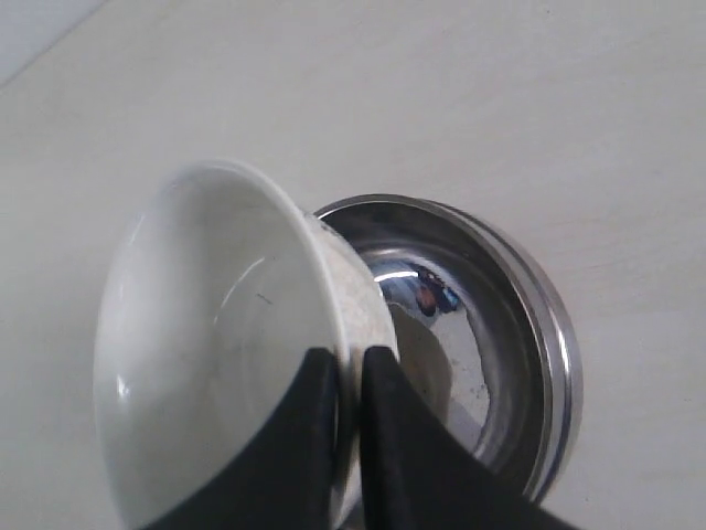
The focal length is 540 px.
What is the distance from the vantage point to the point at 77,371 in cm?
48.8

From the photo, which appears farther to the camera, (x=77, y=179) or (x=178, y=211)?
(x=77, y=179)

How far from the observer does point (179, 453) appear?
6.81 inches

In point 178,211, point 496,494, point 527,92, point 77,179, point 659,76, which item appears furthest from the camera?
point 77,179

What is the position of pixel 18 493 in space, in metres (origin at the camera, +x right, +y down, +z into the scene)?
(-0.327, 0.245, 0.537)

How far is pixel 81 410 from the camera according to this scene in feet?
1.571

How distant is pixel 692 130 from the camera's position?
223 mm

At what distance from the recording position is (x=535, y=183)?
0.258 meters

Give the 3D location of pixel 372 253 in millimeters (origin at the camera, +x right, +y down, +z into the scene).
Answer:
(9, 5, 230)

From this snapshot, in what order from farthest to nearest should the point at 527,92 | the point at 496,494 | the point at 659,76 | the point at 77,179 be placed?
the point at 77,179
the point at 527,92
the point at 659,76
the point at 496,494

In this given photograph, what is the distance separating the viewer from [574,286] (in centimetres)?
24.5

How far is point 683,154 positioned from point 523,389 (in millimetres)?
124

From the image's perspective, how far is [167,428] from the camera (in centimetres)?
17.6

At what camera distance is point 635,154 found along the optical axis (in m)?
0.234

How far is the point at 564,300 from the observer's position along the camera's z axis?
0.246 meters

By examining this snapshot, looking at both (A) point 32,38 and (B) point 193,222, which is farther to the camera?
(A) point 32,38

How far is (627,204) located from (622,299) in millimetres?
41

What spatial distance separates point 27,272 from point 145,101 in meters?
0.240

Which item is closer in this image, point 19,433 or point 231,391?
point 231,391

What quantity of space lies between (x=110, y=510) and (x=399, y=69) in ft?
1.335

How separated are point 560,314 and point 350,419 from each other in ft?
0.508

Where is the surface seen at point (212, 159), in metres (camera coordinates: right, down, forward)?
(-0.100, -0.060, 0.394)

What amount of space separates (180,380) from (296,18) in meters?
0.266
